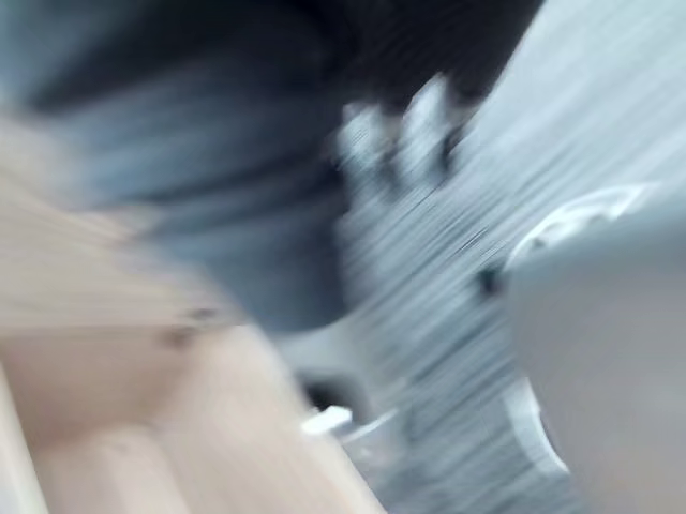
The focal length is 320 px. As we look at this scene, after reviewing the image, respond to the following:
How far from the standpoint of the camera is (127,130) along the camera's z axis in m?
0.071

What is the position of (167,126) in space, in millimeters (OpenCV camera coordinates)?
(-35, -30, 67)

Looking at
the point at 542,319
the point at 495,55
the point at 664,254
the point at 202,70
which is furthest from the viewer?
the point at 542,319

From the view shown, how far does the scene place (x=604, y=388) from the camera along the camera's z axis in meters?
0.130

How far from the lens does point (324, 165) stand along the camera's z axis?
80mm

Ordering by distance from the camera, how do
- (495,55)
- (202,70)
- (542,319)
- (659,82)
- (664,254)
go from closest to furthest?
(202,70)
(495,55)
(664,254)
(542,319)
(659,82)

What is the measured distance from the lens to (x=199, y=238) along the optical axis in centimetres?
10.9

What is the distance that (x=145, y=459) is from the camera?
0.549m

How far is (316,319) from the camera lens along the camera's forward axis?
177mm

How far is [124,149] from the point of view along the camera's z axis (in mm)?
78

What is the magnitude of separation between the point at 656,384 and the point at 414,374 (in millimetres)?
475

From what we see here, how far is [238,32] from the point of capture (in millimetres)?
48

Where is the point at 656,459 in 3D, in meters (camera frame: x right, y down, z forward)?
(0.117, 0.069, 0.114)

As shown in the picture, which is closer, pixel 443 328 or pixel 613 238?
pixel 613 238

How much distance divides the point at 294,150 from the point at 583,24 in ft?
2.548

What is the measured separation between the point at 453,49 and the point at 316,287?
114 millimetres

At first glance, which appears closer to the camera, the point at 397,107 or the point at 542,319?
the point at 397,107

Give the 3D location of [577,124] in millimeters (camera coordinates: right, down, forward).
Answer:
(409, -244, 542)

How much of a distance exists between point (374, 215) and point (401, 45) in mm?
583

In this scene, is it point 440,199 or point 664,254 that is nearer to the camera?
point 664,254

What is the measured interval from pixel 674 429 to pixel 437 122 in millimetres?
139

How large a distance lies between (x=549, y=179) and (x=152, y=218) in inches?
24.63

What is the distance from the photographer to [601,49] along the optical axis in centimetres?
54.5
